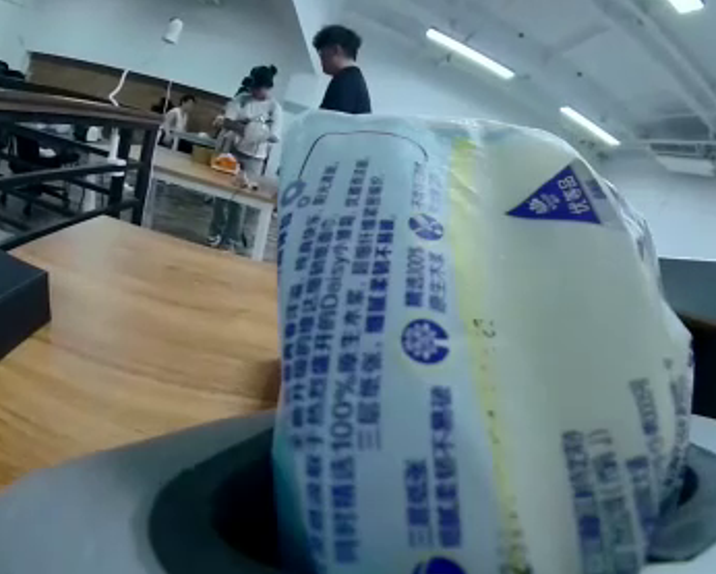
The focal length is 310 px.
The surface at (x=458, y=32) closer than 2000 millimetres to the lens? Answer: no
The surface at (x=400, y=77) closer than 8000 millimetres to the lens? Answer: yes
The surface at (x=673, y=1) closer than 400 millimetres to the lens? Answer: no
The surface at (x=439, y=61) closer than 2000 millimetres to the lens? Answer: no
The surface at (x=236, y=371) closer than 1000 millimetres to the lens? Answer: yes
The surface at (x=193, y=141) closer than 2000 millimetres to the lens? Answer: no
